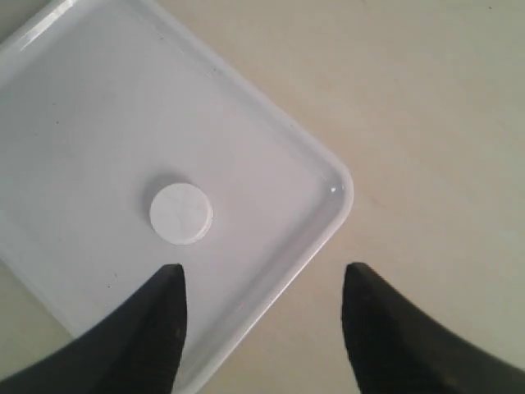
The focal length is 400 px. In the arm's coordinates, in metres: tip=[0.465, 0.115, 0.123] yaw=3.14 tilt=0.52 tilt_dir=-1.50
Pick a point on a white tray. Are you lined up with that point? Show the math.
White tray: at (119, 108)
Spot straight below the gripper: (269, 268)
Offset right in the image ≈ -0.107 m
Offset up in the image ≈ 0.111 m
Image right, in the arm's axes = (cos(yaw), sin(yaw)) = (cos(3.14), sin(3.14)) = (-1.000, 0.002)
Image up, in the arm's axes = (-sin(yaw), cos(yaw)) = (-0.002, -1.000)
Move = offset right × image right + offset up × image up = -0.107 × (-1.000, 0.002) + 0.111 × (-0.002, -1.000) = (0.107, -0.111) m
Target = tip + move = (0.465, 0.115) + (0.107, -0.111) = (0.572, 0.004) m
Length of the move = √(0.107² + (-0.111)²) = 0.154 m
Lined up (within 0.02 m)? 0.154 ≥ 0.02, so no
